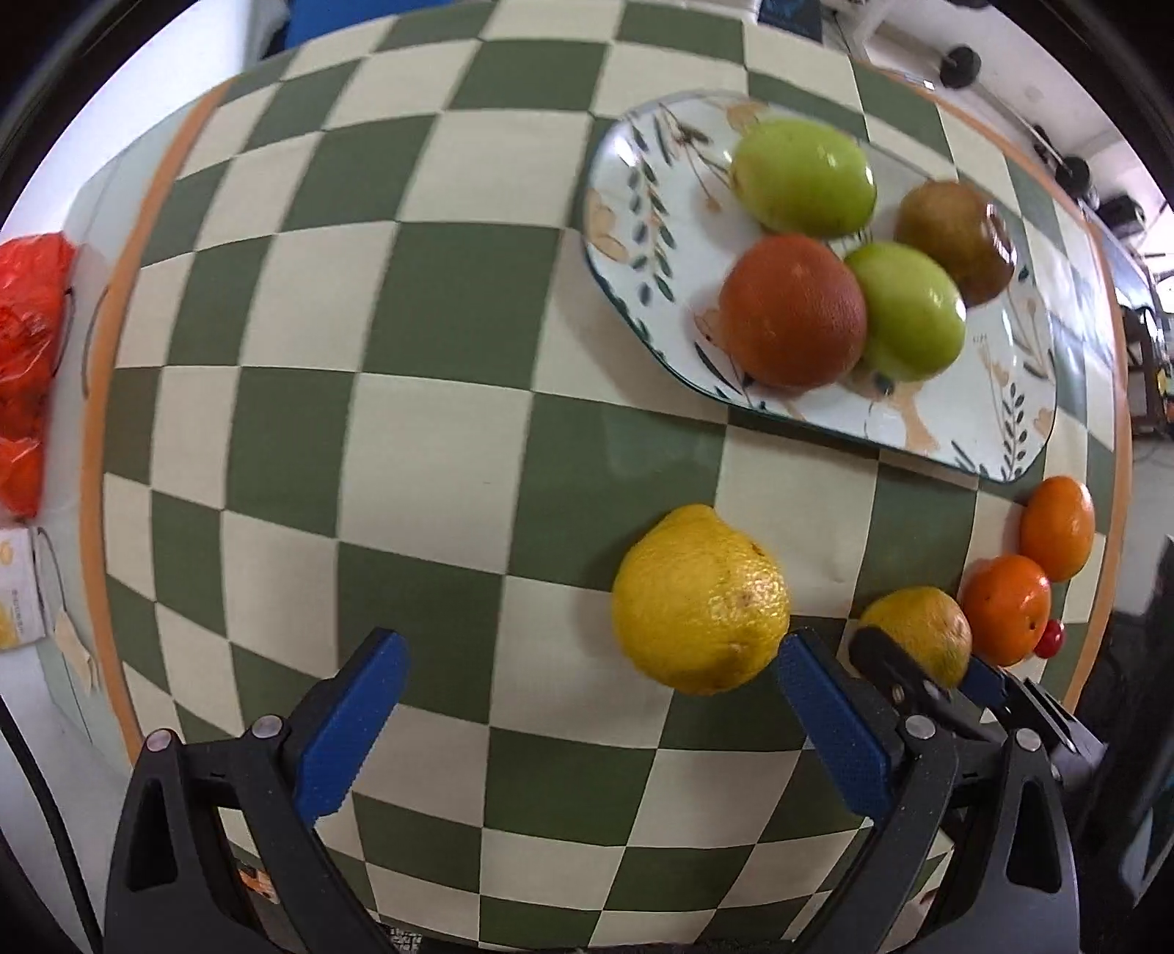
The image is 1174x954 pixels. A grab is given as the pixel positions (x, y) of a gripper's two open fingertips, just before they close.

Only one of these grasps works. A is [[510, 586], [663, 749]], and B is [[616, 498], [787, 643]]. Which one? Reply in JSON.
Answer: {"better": "B", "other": "misses"}

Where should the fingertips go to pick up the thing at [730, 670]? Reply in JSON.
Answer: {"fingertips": [[602, 664], [778, 528]]}

